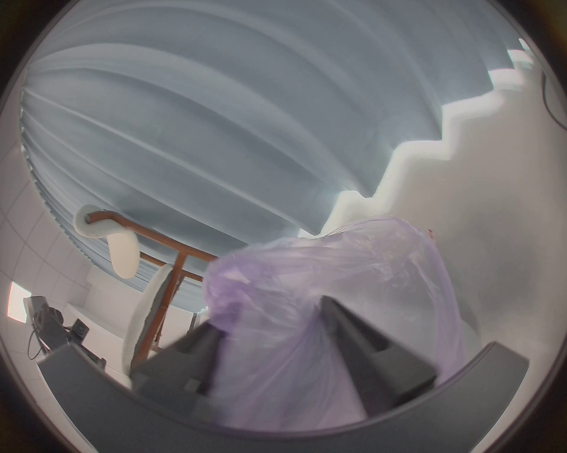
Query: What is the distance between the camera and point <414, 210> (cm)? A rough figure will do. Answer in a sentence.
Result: Measured from the camera, point <414, 210> is 28 cm away.
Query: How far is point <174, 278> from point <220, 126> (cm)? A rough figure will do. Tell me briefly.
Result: Straight-line distance, point <174, 278> to point <220, 126>: 49 cm.
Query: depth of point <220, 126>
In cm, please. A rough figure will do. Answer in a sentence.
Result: The z-distance from the camera to point <220, 126> is 33 cm.
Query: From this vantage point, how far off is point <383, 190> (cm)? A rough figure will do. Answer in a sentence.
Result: The camera is separated from point <383, 190> by 39 cm.
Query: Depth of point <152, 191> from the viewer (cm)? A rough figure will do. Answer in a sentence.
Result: The distance between the lens and point <152, 191> is 41 cm.
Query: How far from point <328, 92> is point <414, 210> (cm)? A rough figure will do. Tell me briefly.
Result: Straight-line distance, point <414, 210> to point <328, 92>: 32 cm.
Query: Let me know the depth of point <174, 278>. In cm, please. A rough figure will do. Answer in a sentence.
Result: From the viewpoint of this photo, point <174, 278> is 44 cm away.
